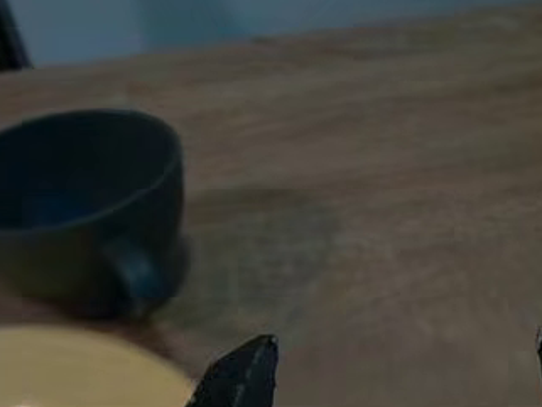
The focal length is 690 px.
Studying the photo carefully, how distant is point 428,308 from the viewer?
0.27 m

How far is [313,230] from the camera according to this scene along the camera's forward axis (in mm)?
328

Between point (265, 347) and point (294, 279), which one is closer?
point (265, 347)

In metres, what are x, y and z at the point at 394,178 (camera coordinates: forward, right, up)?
(0.362, 0.066, 0.013)

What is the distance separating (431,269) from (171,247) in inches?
4.45

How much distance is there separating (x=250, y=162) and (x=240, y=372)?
30.5cm

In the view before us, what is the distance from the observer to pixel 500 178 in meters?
0.35

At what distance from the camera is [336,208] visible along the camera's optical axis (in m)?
0.34

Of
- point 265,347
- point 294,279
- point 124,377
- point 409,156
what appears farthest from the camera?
point 409,156

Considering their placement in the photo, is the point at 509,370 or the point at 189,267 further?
the point at 189,267

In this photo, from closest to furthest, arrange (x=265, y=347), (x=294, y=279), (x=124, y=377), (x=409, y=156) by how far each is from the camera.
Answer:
(x=265, y=347) → (x=124, y=377) → (x=294, y=279) → (x=409, y=156)

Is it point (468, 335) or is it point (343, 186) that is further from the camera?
point (343, 186)

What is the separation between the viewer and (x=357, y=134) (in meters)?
0.41

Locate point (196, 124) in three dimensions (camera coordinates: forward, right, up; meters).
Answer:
(0.440, -0.045, 0.049)

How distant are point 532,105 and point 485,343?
22.3cm

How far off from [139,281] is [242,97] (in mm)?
239

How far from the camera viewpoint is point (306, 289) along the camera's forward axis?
291 mm

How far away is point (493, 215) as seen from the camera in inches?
12.66

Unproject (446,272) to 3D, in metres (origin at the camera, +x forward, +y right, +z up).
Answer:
(0.288, 0.076, -0.030)

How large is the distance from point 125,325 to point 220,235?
69 mm

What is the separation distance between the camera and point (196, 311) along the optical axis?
285mm

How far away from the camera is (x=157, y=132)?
31.0 centimetres

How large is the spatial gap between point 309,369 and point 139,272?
72 mm
